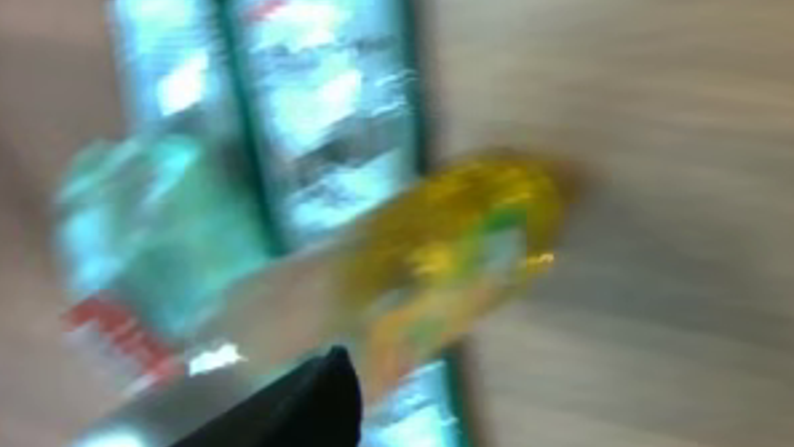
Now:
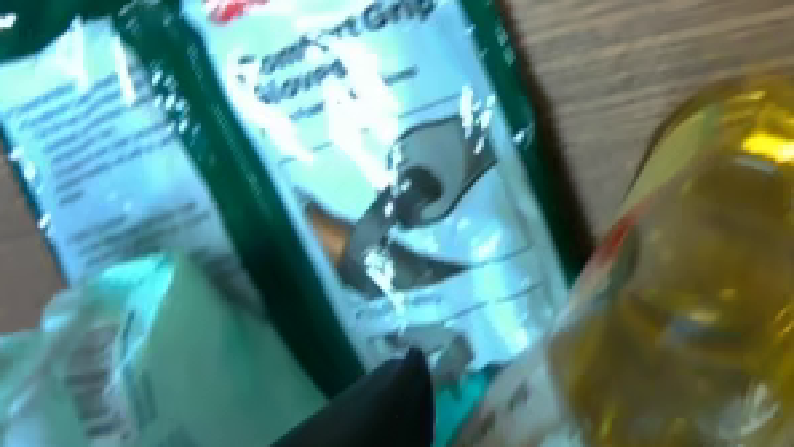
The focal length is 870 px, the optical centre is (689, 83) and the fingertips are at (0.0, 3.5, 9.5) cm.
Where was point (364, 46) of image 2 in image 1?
[333, 60]
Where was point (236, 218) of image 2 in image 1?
[238, 129]
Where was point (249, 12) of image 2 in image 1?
[277, 16]
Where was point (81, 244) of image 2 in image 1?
[151, 110]
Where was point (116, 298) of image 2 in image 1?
[157, 158]
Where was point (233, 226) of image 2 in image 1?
[236, 133]
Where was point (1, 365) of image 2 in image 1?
[87, 168]
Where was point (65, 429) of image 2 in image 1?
[119, 217]
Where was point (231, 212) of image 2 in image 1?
[236, 125]
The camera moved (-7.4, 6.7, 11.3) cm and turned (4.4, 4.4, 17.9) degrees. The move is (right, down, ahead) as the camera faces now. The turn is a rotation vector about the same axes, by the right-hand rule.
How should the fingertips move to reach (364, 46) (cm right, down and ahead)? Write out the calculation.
Same point in image 1: (333, 60)
Lens distortion: small
Without the rotation = (333, 60) rotated by (-4.4, -4.4, -17.9) degrees = (272, 252)
Disparity in y = 252 - 46 = 206 px
Pixels from centre = 252 - 83 = 169 px
Depth = (focal length × move down - pixels from centre × move ahead) / disparity = (870 × 6.7 - 169 × 11.3) / 206 = (5829 - 1909.7) / 206 = 3919.3 / 206 = 19.0 cm
Right of the camera = (x - centre x) × depth / focal length = (364 - 689) × 19.0 / 870 = -7.1 cm
Down from the camera = (y - centre y) × depth / focal length = (46 - 83) × 19.0 / 870 = -0.8 cm
From the fingertips = (right, down, depth) - fingertips = (-7.1, -0.8, 19.0) - (0.0, 3.5, 9.5) = (-7.1, -4.3, 9.5) cm
If I closed now, would that point be between the fingertips? no
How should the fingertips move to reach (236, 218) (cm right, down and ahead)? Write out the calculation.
Same point in image 1: (238, 129)
Lens distortion: small
Without the rotation = (238, 129) rotated by (-4.4, -4.4, -17.9) degrees = (193, 354)
Disparity in y = 354 - 218 = 136 px
Pixels from centre = 354 - 83 = 271 px
Depth = (focal length × move down - pixels from centre × move ahead) / disparity = (870 × 6.7 - 271 × 11.3) / 136 = (5829 - 3062.3) / 136 = 2766.7 / 136 = 20.3 cm
Right of the camera = (x - centre x) × depth / focal length = (236 - 689) × 20.3 / 870 = -10.6 cm
Down from the camera = (y - centre y) × depth / focal length = (218 - 83) × 20.3 / 870 = 3.1 cm
From the fingertips = (right, down, depth) - fingertips = (-10.6, 3.1, 20.3) - (0.0, 3.5, 9.5) = (-10.6, -0.4, 10.8) cm
If I closed now, would that point be between the fingertips? no
